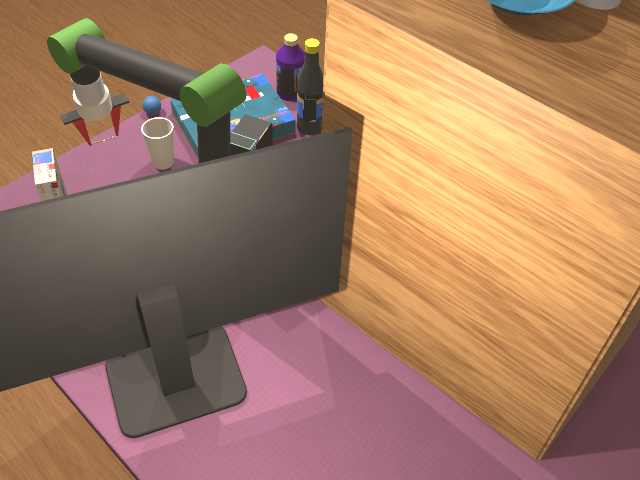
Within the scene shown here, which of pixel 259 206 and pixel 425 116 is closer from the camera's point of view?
pixel 425 116

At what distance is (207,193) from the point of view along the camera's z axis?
101.8 centimetres

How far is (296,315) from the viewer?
4.716 feet

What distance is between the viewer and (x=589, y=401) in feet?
4.403

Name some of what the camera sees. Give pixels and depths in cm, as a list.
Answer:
- monitor [170, 274]: 111.6 cm

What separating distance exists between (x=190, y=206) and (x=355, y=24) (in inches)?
12.61

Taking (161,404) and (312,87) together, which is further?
(312,87)

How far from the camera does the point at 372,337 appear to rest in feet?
4.612

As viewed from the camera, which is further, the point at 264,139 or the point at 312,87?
the point at 312,87

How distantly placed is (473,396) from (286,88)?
871mm

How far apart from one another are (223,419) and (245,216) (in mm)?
405

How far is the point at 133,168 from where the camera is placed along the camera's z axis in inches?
65.68

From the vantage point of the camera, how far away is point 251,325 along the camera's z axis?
142.0cm

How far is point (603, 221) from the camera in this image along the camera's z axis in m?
0.874

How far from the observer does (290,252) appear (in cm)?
118.3

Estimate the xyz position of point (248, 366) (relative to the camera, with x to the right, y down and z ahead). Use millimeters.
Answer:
(-128, 226, 1365)

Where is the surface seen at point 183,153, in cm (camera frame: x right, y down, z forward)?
(-30.4, -19.3, 170.3)

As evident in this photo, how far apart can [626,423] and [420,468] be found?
373mm
